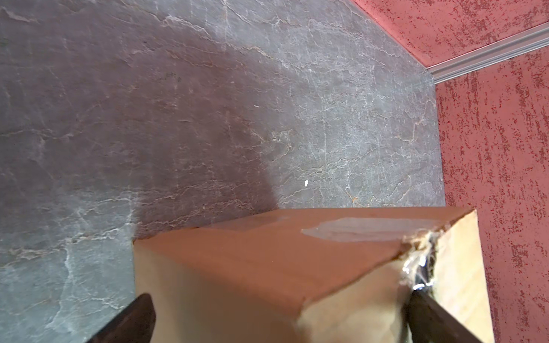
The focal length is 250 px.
The distance from the camera to the spot at (26,11) is 15 cm.
When the spot at (119,205) and the spot at (444,290) are compared by distance to the camera, the closer is the spot at (444,290).
Depth-wise, of the spot at (56,97) and the spot at (228,133), the nearer is the spot at (56,97).
Seen from the camera, the spot at (412,276) lies at a depth of 9 cm.
The distance between the lens and the spot at (534,285) is 49 cm.
